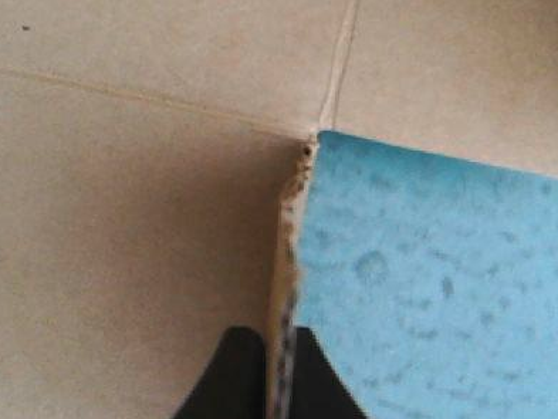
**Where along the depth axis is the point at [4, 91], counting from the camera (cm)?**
16.8 cm

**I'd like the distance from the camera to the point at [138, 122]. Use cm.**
17.6 cm

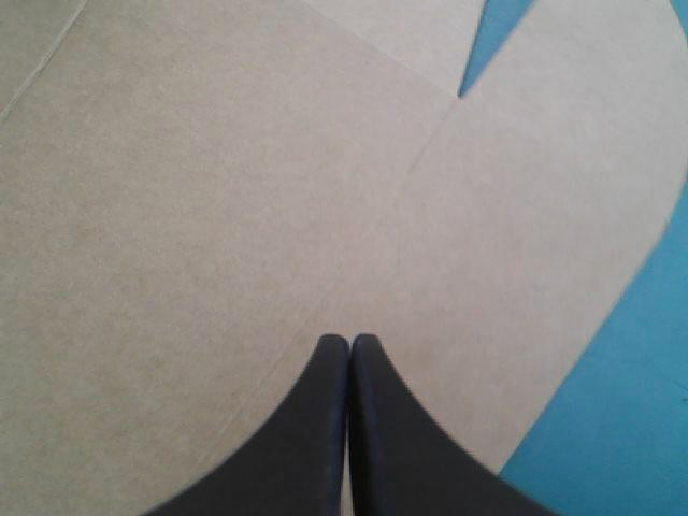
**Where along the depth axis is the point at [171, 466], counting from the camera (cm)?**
23.2 cm

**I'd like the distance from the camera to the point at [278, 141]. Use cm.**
25.5 cm

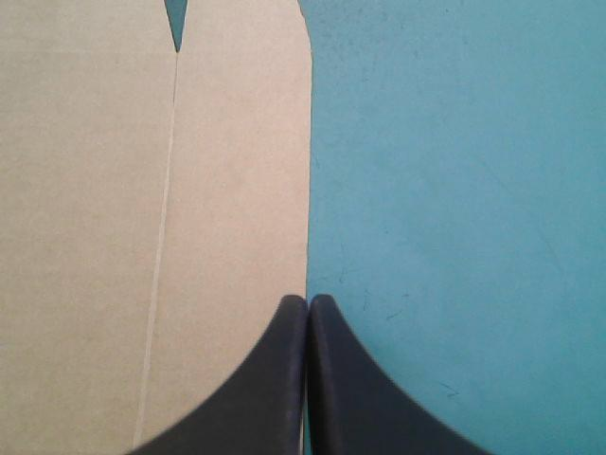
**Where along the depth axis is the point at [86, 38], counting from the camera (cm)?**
36.2 cm

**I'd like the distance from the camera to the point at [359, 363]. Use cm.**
8.6 cm

